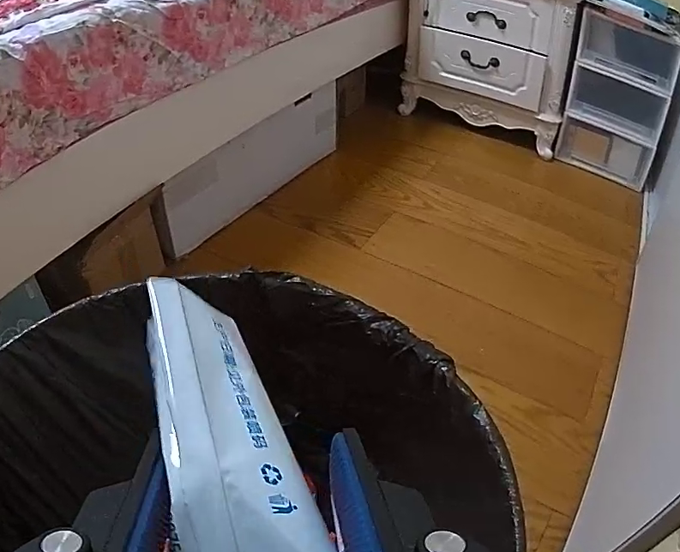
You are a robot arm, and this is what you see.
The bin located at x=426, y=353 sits 233 mm from the camera.
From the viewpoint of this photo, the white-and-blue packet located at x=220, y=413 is 106 mm away.
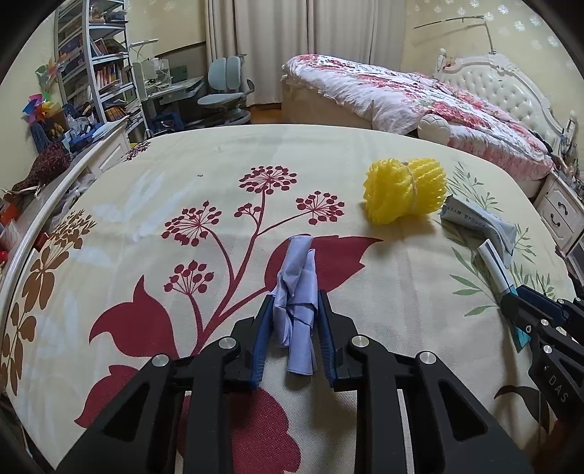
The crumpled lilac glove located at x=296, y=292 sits 108 mm from the camera.
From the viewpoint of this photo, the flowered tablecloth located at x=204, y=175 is 223 mm away.
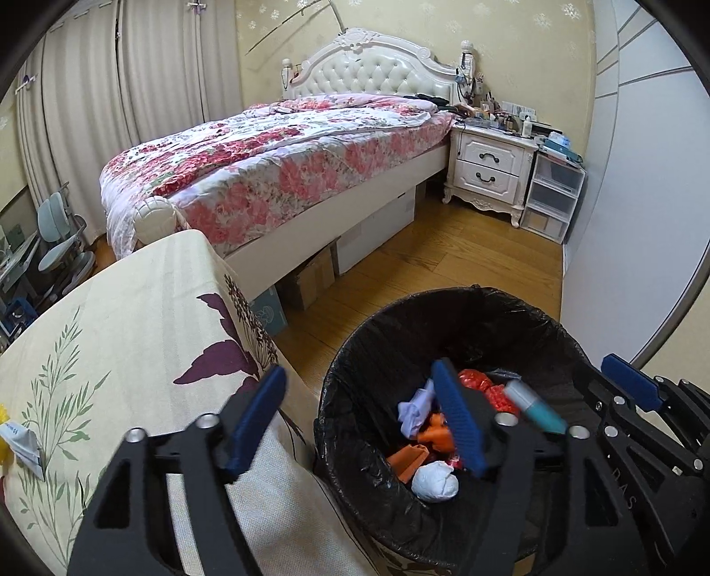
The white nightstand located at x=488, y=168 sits 1330 mm from the camera.
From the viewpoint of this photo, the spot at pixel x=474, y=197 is 1507 mm away.
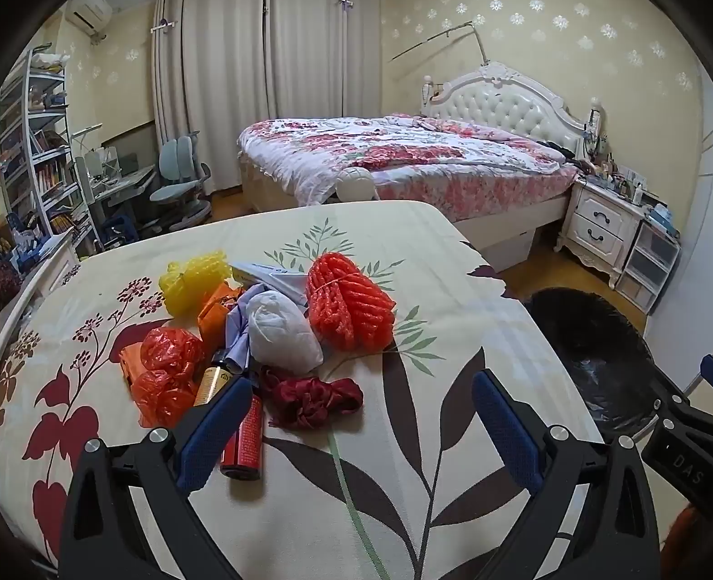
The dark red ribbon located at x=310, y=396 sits 151 mm from the camera.
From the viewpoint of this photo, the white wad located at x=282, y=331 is 161 mm away.
